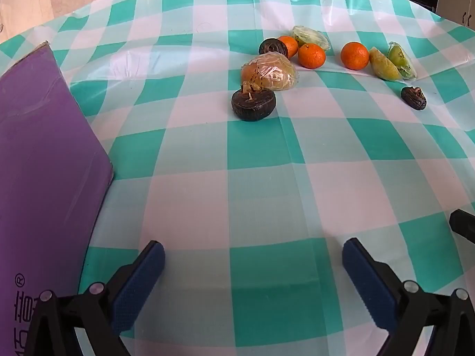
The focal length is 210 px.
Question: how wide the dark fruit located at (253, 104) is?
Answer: Approximately 1.5 inches

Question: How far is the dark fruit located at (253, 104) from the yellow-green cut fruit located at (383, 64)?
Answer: Approximately 8.5 inches

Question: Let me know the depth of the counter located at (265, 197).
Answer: Approximately 5.4 inches

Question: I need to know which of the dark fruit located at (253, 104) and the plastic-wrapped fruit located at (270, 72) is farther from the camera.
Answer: The plastic-wrapped fruit

